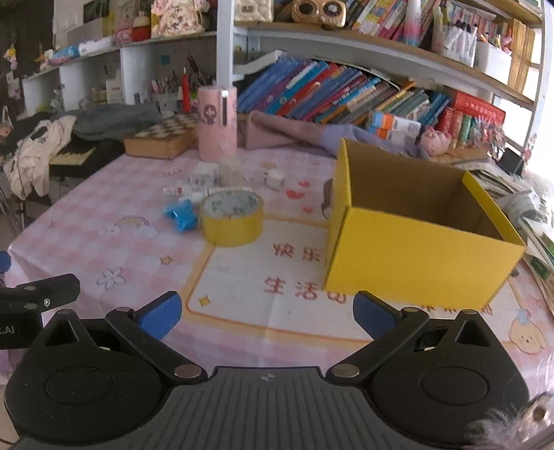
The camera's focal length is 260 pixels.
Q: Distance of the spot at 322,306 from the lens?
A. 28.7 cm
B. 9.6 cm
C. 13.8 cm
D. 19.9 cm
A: A
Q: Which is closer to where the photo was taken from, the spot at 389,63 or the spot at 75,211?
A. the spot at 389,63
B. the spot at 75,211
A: B
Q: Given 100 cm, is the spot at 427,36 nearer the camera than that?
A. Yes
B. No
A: A
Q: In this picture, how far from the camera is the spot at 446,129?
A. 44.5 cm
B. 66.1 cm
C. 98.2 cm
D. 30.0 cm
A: B
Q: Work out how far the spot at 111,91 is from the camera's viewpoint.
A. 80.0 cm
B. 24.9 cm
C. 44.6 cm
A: A
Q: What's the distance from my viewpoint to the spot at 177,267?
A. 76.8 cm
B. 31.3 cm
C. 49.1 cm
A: B
